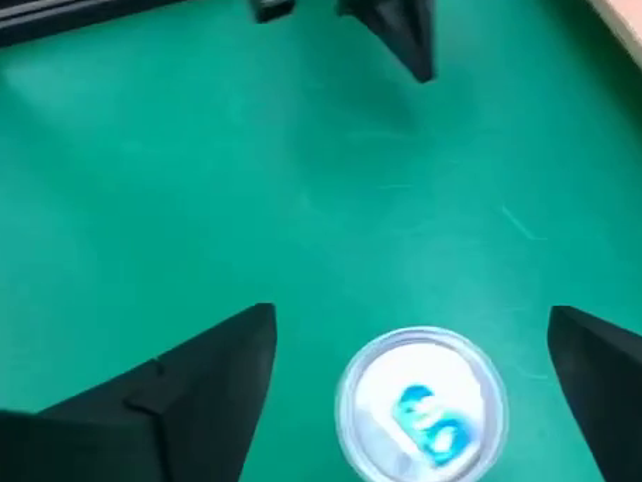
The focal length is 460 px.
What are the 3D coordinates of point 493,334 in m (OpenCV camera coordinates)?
(0.108, 0.059, 0.275)

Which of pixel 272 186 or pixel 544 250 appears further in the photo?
pixel 272 186

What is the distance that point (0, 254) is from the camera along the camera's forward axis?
0.35 m

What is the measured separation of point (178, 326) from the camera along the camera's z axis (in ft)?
1.01

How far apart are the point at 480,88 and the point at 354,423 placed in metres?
0.31

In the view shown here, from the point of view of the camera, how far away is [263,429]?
0.889 feet

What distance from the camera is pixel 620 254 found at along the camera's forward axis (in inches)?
11.27

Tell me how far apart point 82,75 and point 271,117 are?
0.574 ft

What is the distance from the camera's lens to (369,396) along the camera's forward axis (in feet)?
0.48

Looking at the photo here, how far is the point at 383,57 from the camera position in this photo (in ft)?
1.26

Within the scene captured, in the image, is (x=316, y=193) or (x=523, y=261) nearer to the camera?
(x=523, y=261)

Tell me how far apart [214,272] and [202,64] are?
0.19 m

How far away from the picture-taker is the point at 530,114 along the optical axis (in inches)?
13.49

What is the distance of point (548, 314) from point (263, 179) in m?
0.22

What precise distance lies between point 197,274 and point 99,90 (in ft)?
0.65

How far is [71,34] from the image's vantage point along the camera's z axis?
438 mm

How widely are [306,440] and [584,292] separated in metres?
0.20

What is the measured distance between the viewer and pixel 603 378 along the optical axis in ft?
0.26

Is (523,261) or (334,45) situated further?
(334,45)

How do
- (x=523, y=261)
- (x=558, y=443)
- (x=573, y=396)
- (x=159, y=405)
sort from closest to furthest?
(x=159, y=405)
(x=573, y=396)
(x=558, y=443)
(x=523, y=261)

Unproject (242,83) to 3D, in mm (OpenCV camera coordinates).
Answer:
(-64, -130, 388)

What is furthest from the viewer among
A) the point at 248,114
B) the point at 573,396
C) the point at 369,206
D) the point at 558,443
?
the point at 248,114

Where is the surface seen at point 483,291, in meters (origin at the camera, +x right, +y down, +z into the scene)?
(0.106, 0.033, 0.288)
